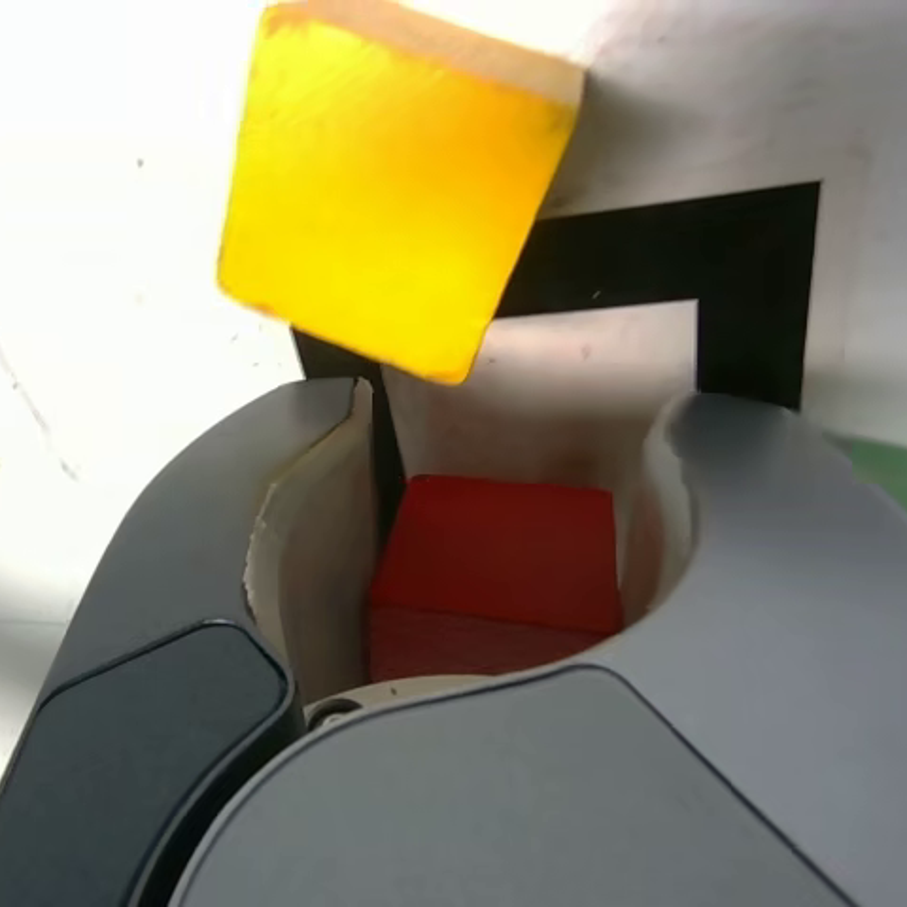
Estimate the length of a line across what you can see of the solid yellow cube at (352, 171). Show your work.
Physical size: about 4.0 cm
Edges: (237, 134), (530, 229)
Size in pixels = sqrt((530 - 237)^2 + (229 - 134)^2) = 308 px
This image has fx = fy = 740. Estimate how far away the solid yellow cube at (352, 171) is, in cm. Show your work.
Depth = focal length * physical size / size in pixels = 740 * 4.0 / 308 = 9.6 cm
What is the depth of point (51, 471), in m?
0.202
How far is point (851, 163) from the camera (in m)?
0.114
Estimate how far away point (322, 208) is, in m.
0.098
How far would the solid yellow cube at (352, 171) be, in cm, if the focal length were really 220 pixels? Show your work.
Depth = focal length * physical size / size in pixels = 220 * 4.0 / 308 = 2.9 cm
